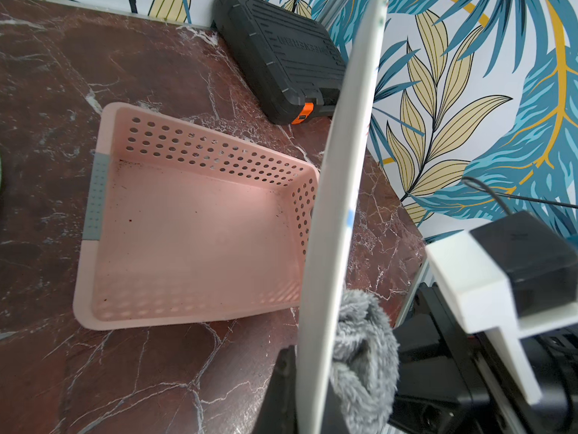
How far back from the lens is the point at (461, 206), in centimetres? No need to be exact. approximately 72 centimetres
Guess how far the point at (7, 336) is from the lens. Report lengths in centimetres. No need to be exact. approximately 22 centimetres
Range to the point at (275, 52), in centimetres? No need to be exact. approximately 52 centimetres
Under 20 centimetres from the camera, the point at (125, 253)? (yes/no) no
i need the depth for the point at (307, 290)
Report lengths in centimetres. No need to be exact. approximately 7 centimetres
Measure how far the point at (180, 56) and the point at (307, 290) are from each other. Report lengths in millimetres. approximately 532 millimetres
